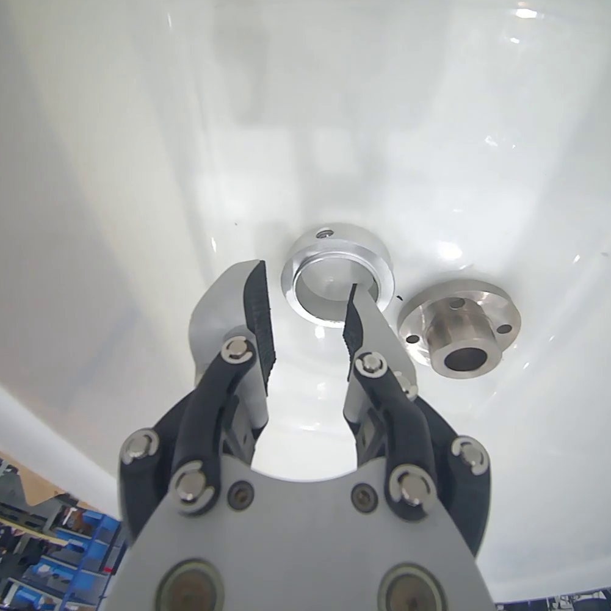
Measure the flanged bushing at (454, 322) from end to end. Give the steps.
True size ≈ 4.4 cm
Opposite edges: (414, 297), (502, 351)
Apparent size = √((502 - 414)² + (351 - 297)²) = 103 px
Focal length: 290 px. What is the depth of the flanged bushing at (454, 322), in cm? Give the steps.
Distance = focal length × true size / apparent size = 290 × 4.4 / 103 = 12.4 cm
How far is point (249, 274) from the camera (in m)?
0.111
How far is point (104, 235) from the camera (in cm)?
14.5
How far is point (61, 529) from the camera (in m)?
3.293
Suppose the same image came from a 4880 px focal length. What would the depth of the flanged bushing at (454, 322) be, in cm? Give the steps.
Distance = focal length × true size / apparent size = 4880 × 4.4 / 103 = 208.5 cm
